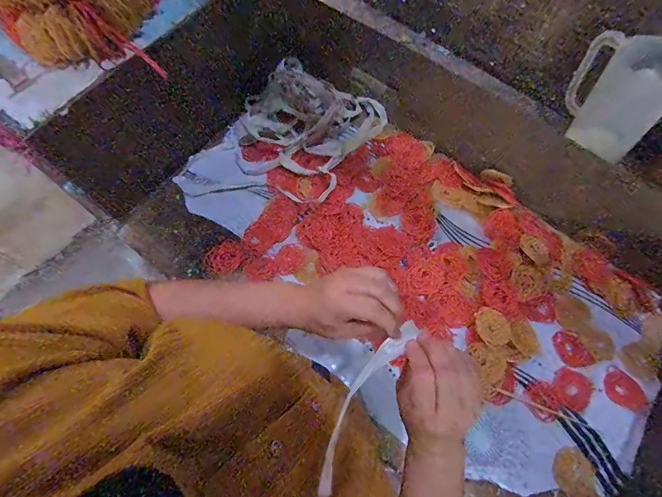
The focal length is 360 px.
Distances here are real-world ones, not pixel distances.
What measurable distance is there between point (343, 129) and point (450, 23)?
11.38 inches

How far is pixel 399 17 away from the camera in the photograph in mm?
768

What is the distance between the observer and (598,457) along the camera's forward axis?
55.1 cm

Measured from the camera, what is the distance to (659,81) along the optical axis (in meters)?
0.539

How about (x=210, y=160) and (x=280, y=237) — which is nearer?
(x=280, y=237)

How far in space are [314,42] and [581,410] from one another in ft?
2.824

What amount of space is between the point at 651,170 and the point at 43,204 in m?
1.613

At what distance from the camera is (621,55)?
0.558 meters

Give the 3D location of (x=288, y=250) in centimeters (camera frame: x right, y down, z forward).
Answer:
(-7.8, 0.4, 67.3)

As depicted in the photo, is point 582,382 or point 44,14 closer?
point 44,14

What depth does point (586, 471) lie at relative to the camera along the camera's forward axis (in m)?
0.541

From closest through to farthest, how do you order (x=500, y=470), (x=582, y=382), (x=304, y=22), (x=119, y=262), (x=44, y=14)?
1. (x=44, y=14)
2. (x=500, y=470)
3. (x=582, y=382)
4. (x=119, y=262)
5. (x=304, y=22)

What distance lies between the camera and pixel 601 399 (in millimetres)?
587

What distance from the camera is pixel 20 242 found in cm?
123.9

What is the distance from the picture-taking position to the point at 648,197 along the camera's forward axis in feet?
1.924

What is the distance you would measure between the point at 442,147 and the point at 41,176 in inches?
48.97

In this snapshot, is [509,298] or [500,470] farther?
[509,298]

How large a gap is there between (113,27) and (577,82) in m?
0.728

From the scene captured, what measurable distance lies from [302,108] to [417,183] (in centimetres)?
28.9

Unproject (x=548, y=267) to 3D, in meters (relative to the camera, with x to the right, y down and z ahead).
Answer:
(0.403, 0.036, 0.659)

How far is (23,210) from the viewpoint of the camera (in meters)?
1.194

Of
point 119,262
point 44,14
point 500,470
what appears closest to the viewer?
point 44,14

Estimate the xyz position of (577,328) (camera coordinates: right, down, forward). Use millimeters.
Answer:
(442, 143, 633)
